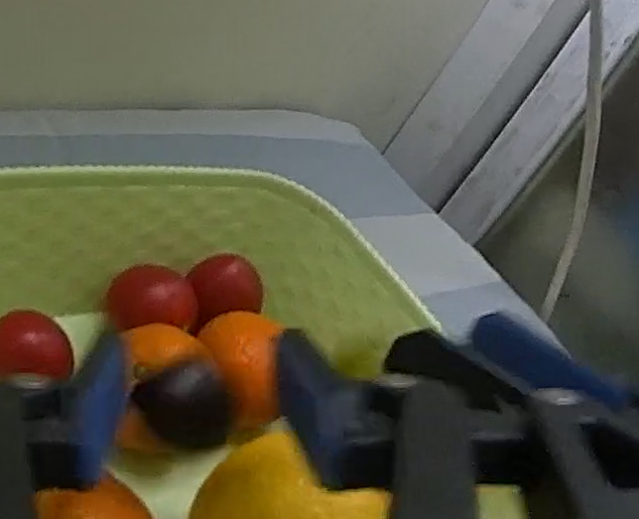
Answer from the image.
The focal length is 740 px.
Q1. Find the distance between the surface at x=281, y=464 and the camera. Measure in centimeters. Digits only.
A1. 17.3

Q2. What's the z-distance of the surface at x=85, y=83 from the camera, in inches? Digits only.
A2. 13.4

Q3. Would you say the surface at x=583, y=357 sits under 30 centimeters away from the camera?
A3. no

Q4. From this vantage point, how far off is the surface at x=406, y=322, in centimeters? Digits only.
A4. 25.4

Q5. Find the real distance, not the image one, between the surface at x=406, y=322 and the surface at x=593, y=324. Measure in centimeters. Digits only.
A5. 33.5

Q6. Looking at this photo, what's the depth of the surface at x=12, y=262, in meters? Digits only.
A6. 0.213

